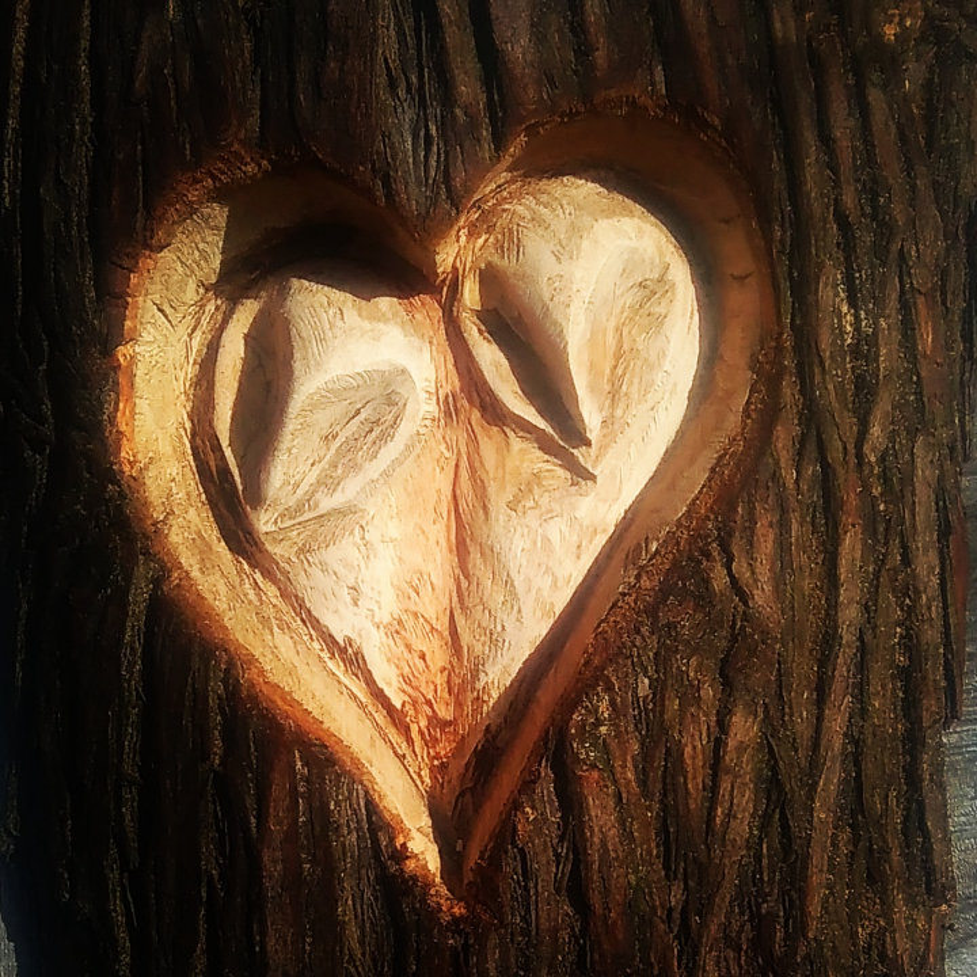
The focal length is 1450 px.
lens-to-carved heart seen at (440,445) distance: 46.3 cm.
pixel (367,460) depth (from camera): 45.4 cm.
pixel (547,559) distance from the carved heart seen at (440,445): 5.0 cm.
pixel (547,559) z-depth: 45.6 cm.
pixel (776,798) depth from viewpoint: 44.7 cm.
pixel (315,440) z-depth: 44.9 cm.
